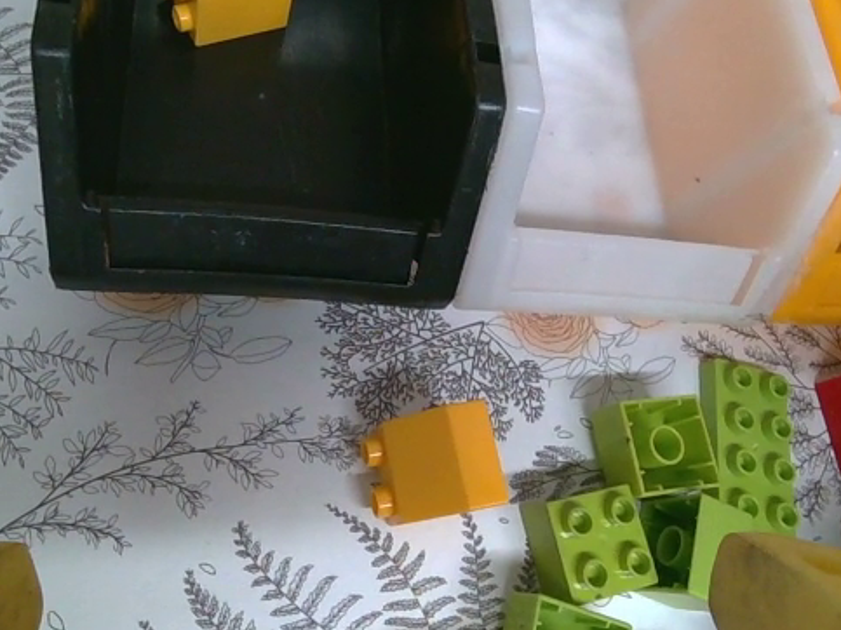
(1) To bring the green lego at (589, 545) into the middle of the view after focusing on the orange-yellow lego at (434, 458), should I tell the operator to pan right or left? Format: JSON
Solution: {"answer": "right"}
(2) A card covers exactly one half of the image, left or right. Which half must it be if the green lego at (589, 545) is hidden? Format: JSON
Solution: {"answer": "right"}
